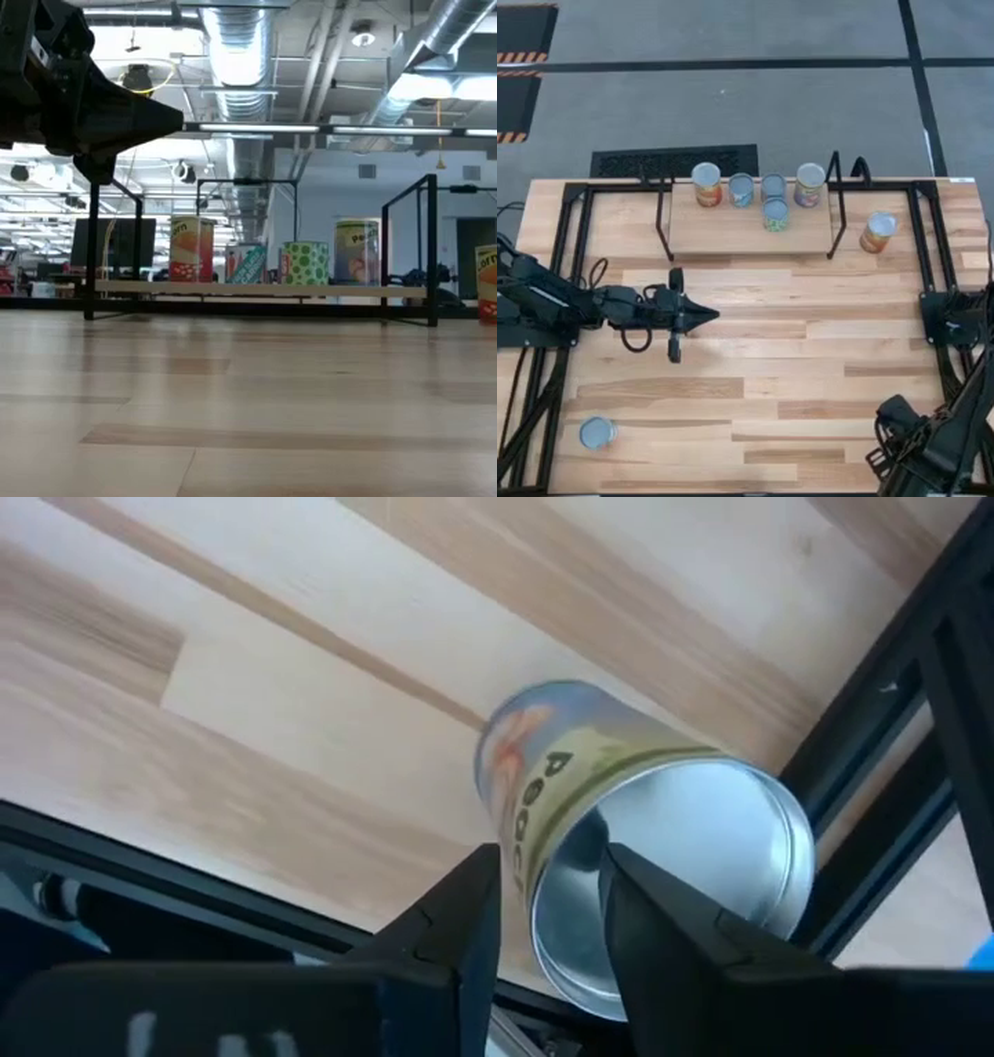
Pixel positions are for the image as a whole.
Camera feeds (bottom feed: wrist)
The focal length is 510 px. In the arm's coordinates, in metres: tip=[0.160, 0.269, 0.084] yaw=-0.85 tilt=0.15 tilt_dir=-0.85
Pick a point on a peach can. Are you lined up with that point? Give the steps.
Peach can: at (701, 840)
Where the gripper would land: (552, 864)
Error right in the picture ≈ 0.032 m
Error up in the picture ≈ 0.006 m
Picture right, in the arm's axes = (cos(yaw), sin(yaw)) = (cos(-0.85), sin(-0.85)) = (0.660, -0.751)
Picture up, in the arm's axes = (-sin(yaw), cos(yaw)) = (0.751, 0.660)
Move = error right × picture right + error up × picture up = 0.032 × (0.660, -0.751) + 0.006 × (0.751, 0.660) = (0.026, -0.020) m
Target = tip + move = (0.160, 0.269) + (0.026, -0.020) = (0.186, 0.249) m
Distance to move = √(0.026² + (-0.020)²) = 0.033 m
Lined up (within 0.02 m)? 0.033 ≥ 0.02, so no
